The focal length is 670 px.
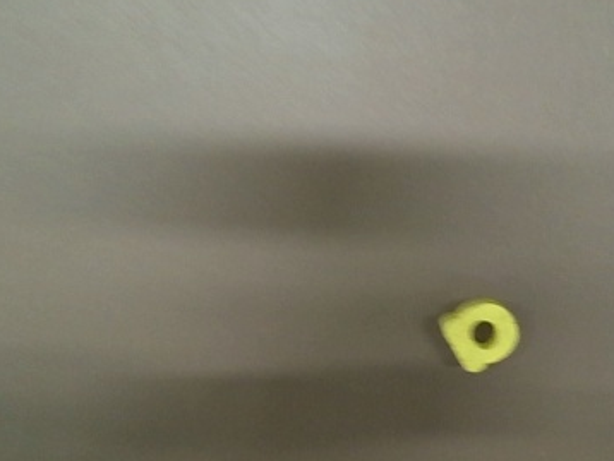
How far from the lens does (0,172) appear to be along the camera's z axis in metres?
0.239

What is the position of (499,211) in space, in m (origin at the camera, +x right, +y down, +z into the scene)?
(0.071, -0.007, 0.242)

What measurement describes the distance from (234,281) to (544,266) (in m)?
0.117

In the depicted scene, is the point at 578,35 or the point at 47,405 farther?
the point at 47,405

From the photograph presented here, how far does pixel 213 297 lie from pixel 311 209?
4.9cm

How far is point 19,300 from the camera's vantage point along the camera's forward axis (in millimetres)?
249

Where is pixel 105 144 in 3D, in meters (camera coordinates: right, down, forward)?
(-0.069, -0.029, 0.237)

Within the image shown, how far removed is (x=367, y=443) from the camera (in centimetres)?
26.3

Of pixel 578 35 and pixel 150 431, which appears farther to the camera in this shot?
pixel 150 431

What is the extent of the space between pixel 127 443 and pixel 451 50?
0.629ft

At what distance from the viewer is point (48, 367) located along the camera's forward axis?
0.835 feet

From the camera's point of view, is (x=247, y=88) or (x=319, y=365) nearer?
(x=247, y=88)

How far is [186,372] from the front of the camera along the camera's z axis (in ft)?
0.839

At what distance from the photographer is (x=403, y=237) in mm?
244

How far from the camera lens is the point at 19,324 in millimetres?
251

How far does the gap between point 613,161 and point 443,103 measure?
0.067m

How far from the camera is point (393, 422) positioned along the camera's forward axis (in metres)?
0.261

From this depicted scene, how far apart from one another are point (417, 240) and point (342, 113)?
0.054 m

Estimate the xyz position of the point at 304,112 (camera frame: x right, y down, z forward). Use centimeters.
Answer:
(-0.1, -4.1, 23.5)

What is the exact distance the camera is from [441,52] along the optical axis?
9.06 inches

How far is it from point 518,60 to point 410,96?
4.0 centimetres
